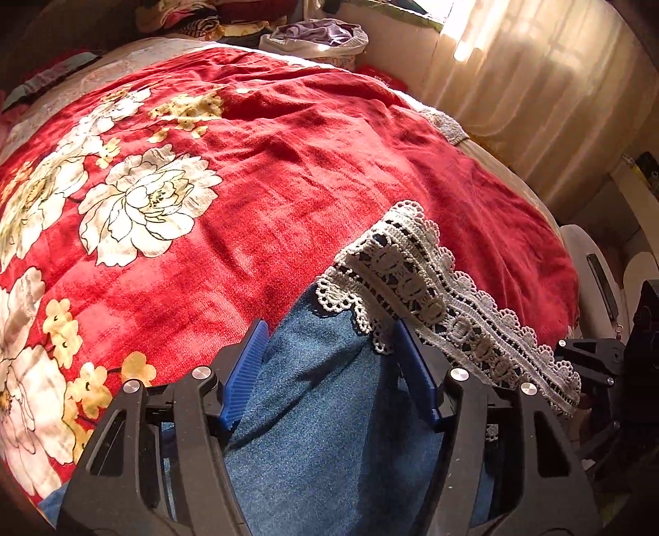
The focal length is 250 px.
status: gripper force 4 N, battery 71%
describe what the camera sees A black two-fingered gripper with blue pads is over denim-like blue fabric and a red flowered cover on a bed, with a sunlit curtain behind.
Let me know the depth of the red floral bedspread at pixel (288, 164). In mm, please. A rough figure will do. 166 mm
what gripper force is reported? The reported gripper force is 4 N.
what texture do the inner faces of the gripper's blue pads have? Fine parallel ridges
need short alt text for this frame Gripper over fabrics on a bed
